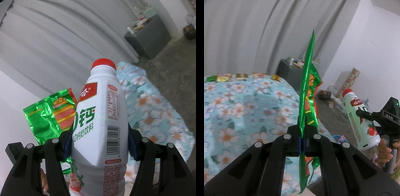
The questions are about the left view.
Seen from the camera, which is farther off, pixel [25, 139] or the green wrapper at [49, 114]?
pixel [25, 139]
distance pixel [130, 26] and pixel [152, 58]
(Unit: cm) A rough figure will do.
roughly 59cm
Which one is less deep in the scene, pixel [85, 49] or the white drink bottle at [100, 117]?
the white drink bottle at [100, 117]
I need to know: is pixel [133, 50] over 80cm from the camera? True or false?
true
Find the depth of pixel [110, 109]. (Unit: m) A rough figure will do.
roughly 0.09m
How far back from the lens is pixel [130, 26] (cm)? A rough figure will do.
roughly 98cm
